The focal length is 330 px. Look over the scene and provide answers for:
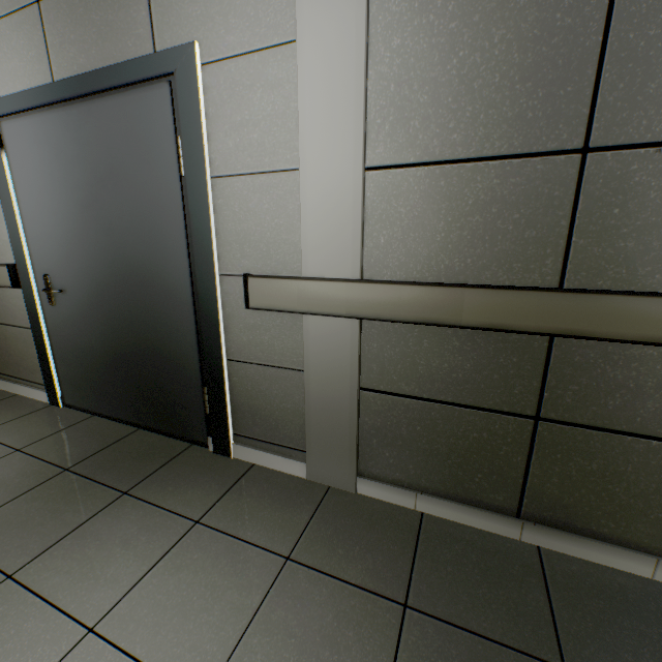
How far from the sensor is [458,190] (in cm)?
128

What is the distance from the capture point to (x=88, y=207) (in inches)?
80.5

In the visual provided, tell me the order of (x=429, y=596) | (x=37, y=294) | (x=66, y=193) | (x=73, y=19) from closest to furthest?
1. (x=429, y=596)
2. (x=73, y=19)
3. (x=66, y=193)
4. (x=37, y=294)

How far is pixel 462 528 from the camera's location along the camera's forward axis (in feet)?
5.14

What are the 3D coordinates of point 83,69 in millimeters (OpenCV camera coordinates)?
(-1370, -1444, 1830)

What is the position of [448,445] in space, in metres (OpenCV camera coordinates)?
(0.55, 0.53, 1.55)

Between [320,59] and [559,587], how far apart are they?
7.54ft

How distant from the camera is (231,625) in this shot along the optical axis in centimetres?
117

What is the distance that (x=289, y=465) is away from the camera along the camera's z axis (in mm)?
1923

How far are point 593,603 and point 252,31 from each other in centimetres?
267

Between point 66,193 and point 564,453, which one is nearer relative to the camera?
point 564,453

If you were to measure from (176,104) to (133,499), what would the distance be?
203 cm

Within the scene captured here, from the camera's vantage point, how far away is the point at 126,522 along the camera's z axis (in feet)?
5.24

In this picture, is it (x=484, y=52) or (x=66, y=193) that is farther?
(x=66, y=193)

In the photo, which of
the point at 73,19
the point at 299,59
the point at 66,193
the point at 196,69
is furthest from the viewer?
the point at 66,193

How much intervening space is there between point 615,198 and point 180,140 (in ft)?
6.17

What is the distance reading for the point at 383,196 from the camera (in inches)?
54.8

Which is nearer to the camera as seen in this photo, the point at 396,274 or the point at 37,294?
the point at 396,274

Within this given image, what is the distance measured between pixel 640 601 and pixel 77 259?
336 centimetres

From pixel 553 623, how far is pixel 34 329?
3565 millimetres

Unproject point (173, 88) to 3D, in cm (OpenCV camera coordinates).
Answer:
(-78, -120, 163)

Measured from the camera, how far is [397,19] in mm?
1225

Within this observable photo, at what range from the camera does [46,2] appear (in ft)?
5.96
